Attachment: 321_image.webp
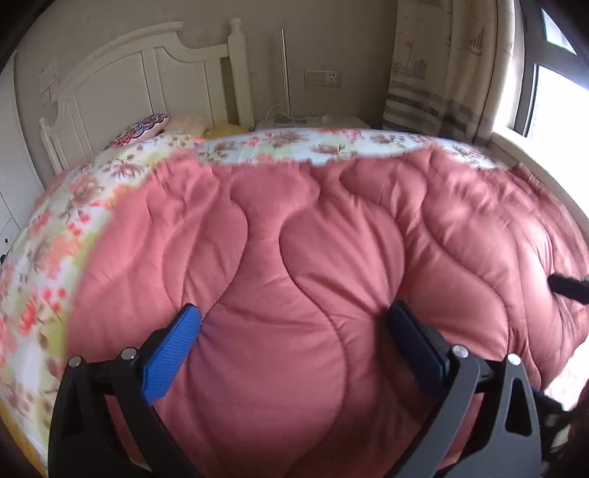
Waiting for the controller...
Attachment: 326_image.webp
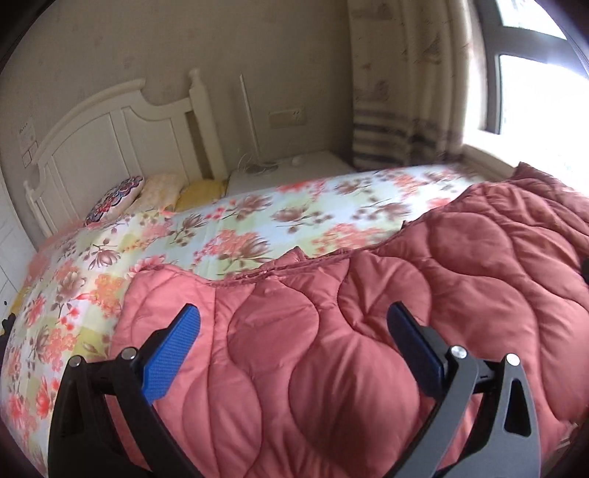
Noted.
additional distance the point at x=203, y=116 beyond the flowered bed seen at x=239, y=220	18.6 inches
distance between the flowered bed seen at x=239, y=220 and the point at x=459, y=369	15.1 inches
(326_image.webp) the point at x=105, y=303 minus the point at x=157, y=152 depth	-26.0 inches
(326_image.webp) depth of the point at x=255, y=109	36.8 inches
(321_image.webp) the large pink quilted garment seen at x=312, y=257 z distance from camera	5.3 inches
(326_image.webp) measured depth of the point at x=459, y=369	2.1 inches
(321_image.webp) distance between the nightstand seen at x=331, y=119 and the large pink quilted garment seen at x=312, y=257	40.0 inches
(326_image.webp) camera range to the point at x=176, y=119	33.5 inches
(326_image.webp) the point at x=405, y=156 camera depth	27.7 inches
